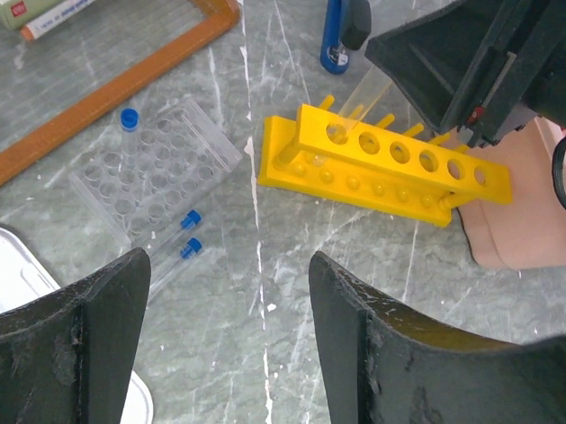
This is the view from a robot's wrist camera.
The sideways correction needed to align the end effector with the pink bin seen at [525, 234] is 280 mm to the right.
The approach depth from the fingertips to the pink bin is about 142 mm.
